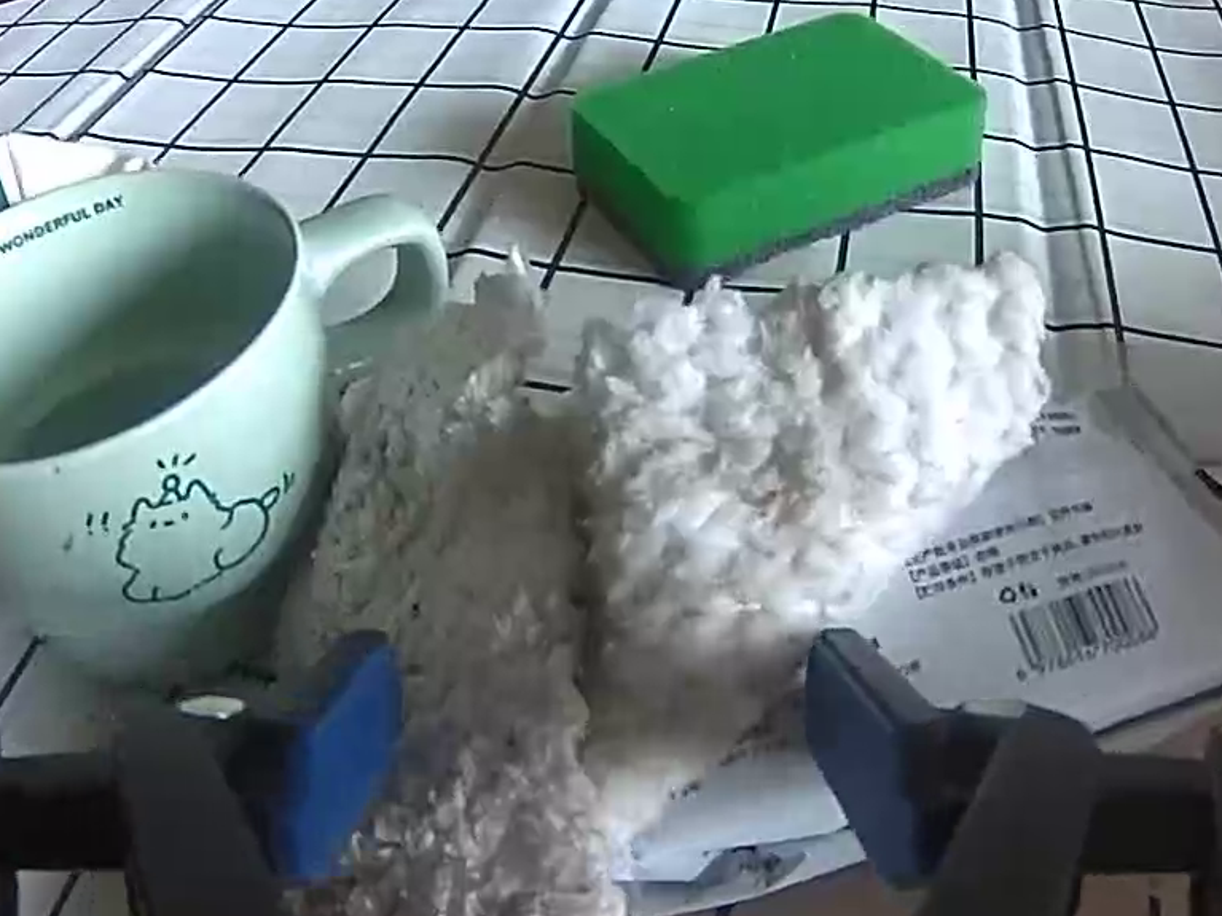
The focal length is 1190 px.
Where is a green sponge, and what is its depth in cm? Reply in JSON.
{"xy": [776, 134], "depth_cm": 30.1}
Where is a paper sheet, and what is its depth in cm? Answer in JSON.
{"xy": [1112, 571], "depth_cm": 16.3}
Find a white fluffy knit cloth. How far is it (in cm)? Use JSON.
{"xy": [794, 445], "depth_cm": 15.6}
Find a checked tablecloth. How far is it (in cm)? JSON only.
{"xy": [1190, 91], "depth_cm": 37.7}
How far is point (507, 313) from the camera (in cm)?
18.3
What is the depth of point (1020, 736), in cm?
9.6
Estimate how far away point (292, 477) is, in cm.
19.3
